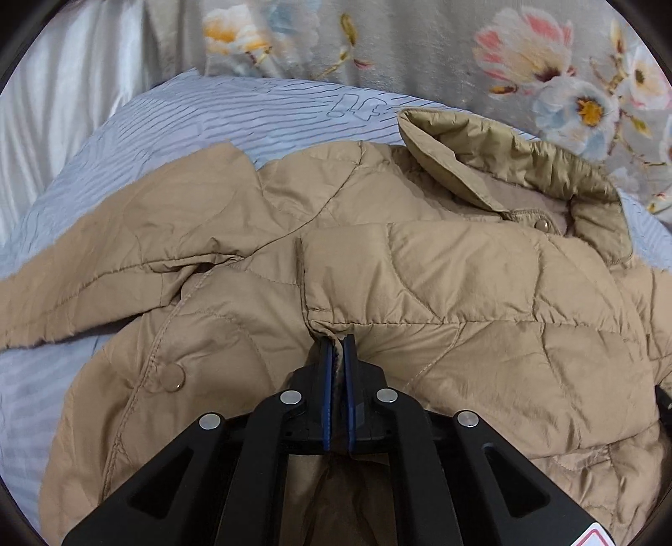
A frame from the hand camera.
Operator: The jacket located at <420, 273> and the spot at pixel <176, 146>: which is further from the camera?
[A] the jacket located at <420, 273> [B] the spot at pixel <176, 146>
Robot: [B] the spot at pixel <176, 146>
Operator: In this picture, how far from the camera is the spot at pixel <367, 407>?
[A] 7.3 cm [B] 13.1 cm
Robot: [A] 7.3 cm
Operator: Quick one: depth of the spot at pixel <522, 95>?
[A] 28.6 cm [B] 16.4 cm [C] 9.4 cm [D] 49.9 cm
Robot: [A] 28.6 cm
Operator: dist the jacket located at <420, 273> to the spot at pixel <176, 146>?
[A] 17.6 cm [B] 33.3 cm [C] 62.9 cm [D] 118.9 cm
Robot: [B] 33.3 cm
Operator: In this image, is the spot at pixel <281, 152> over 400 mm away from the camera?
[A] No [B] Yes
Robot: [A] No
